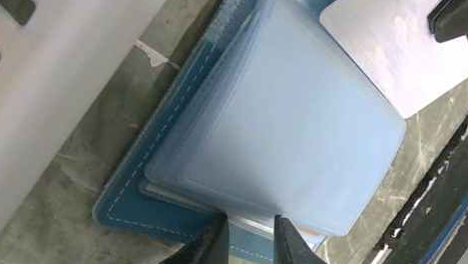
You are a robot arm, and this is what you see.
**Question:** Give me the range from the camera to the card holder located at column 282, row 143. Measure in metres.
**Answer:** 0.134 m

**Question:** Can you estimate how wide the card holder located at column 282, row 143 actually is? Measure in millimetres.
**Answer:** 61 mm

